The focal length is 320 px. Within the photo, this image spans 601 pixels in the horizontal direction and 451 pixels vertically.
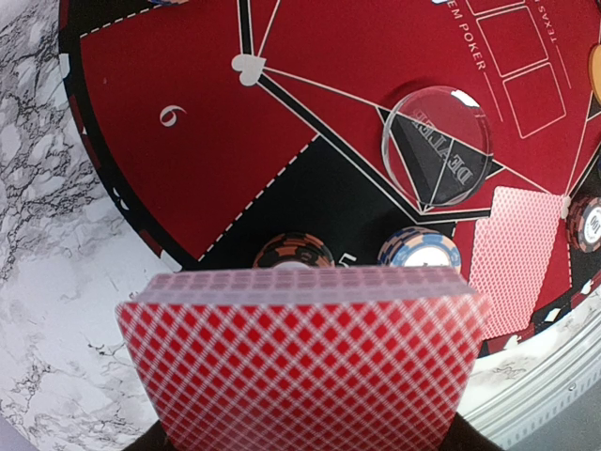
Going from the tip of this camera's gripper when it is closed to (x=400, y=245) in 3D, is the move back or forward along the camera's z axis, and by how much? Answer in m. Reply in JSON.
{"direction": "forward", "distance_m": 0.052}

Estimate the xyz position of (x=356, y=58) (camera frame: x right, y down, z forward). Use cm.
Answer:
(2.4, -8.2, 13.4)

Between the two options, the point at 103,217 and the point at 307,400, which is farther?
the point at 103,217

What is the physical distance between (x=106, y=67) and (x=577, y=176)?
0.291 meters

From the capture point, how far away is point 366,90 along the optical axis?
0.456 ft

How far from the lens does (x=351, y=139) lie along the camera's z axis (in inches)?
5.74

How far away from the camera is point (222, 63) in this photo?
5.16 inches

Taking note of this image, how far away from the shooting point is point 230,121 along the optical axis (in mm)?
140

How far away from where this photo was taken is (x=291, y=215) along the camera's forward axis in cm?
15.5

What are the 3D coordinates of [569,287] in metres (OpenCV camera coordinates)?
(0.202, 0.043, 0.183)

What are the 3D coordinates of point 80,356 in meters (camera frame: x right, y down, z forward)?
(-0.166, 0.091, 0.180)

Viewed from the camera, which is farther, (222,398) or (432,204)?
(432,204)

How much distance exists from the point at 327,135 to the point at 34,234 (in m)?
0.189

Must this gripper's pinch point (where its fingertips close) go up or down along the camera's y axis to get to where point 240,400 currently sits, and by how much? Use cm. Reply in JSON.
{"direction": "up", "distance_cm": 2.2}

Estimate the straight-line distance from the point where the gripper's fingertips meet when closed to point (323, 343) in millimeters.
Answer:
59

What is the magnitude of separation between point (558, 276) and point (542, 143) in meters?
0.099

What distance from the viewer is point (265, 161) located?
14.7 centimetres

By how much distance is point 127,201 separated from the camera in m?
0.148

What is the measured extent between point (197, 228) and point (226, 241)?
16 millimetres

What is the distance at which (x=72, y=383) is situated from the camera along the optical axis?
0.617ft

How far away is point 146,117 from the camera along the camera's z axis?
0.136 meters

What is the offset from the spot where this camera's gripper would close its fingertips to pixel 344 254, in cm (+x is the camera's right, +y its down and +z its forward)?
(1.9, -4.2, 7.0)

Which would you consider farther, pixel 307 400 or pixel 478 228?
pixel 478 228

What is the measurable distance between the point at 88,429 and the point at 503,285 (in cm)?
36.3

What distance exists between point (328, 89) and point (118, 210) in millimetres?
125
